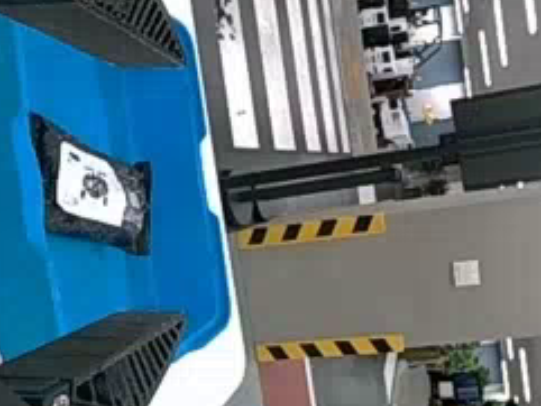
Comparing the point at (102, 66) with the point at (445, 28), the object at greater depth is the point at (445, 28).
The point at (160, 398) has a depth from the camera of 0.55 metres.
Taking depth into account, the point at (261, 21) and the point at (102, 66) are 3.18 metres apart.
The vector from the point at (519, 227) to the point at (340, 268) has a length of 0.93 metres.
